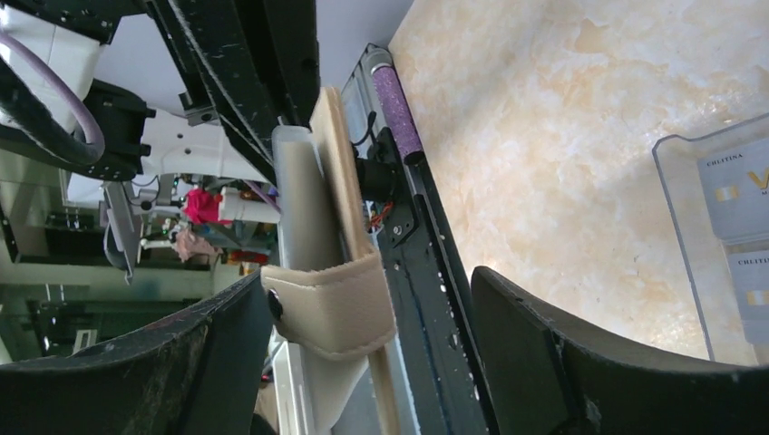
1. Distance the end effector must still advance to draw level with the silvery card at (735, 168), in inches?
That'd be 4.0 inches.
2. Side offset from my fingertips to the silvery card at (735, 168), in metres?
Something like 0.225 metres to the right.
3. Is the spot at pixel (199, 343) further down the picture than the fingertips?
Yes.
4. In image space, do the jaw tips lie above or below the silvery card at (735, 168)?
The jaw tips appear below the silvery card at (735, 168) in the photo.
